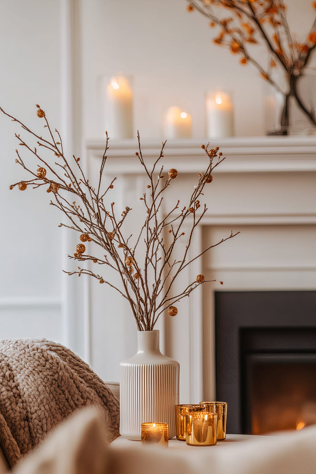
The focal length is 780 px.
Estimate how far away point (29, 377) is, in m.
1.460
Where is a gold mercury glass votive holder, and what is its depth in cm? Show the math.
Pixel: (220, 416)
Edges: (213, 401), (225, 438)
Span in pixels = √((225 − 213)² + (438 − 401)²) = 39 px
Physical span ≈ 8.0 cm
Depth = focal length × physical span ÷ span in pixels = 780 × 8.0 ÷ 39 = 160.0 cm
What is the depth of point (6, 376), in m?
1.446
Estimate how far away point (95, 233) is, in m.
1.656
